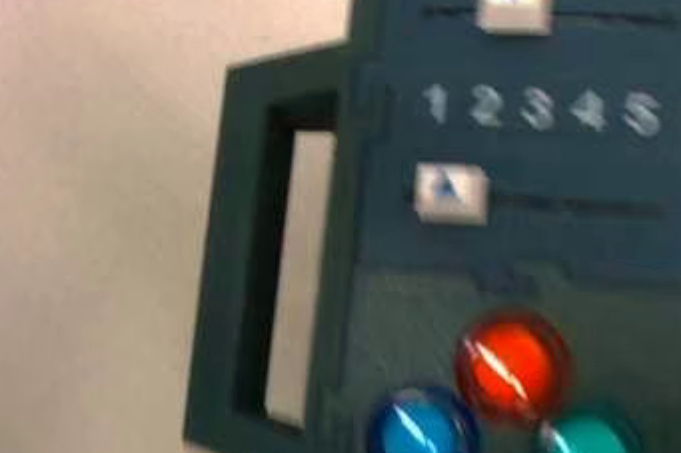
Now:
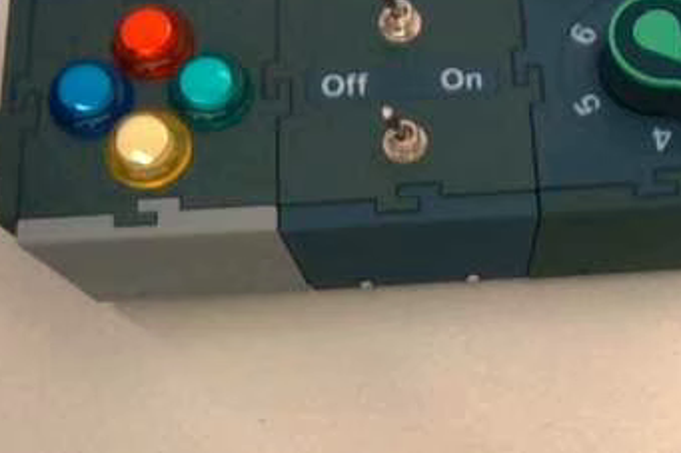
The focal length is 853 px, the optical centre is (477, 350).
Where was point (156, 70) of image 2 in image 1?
[515, 413]
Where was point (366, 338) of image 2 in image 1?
out of view
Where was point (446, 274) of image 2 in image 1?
out of view
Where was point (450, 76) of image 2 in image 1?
out of view
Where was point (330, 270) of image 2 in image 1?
out of view
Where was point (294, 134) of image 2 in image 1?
out of view
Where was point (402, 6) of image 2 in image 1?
out of view
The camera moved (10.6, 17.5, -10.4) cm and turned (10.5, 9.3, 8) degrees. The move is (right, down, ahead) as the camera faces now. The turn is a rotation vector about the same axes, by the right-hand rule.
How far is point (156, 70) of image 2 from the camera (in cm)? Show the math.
Same point in image 1: (515, 413)
Lens distortion: small
With the camera's turn undone = (515, 413) rotated by (-10.5, -9.3, -8) degrees = (395, 578)
Shift in y = 578 - 70 = 508 px
Pixels from centre = 578 - 350 = 228 px
Depth = (focal length * move down - pixels from centre * move ahead) / shift = (853 * 17.5 - 228 * (-10.4)) / 508 = (14927.5 - (-2371.2)) / 508 = 17298.7 / 508 = 34.1 cm
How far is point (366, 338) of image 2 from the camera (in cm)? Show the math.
Same point in image 1: out of view, so can't triangulate
Estimated depth: about 40.4 cm
